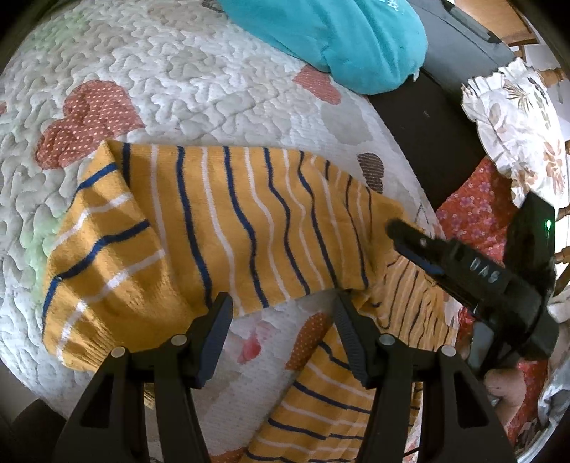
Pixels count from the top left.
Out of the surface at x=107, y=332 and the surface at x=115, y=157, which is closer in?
The surface at x=107, y=332.

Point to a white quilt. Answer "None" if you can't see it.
x=200, y=89

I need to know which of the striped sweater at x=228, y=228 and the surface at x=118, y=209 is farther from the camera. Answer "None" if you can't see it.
The striped sweater at x=228, y=228.

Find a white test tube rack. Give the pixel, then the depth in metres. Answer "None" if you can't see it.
None

